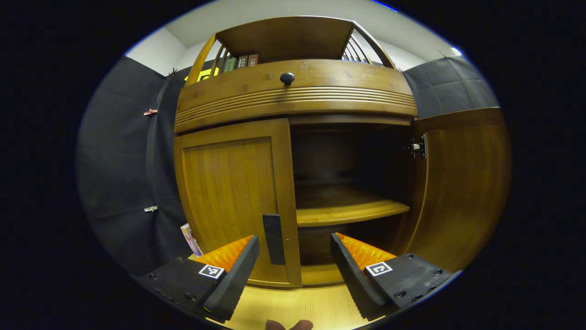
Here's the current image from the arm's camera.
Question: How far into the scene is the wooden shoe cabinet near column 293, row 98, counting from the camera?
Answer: It's about 23.7cm away.

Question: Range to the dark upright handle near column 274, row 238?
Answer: The camera is 23.9cm from the dark upright handle near column 274, row 238.

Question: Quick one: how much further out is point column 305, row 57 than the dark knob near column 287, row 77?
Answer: Roughly 37.0cm farther from the camera.

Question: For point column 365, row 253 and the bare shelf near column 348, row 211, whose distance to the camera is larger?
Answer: The bare shelf near column 348, row 211.

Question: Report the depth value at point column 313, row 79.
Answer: Approximately 23.0cm.

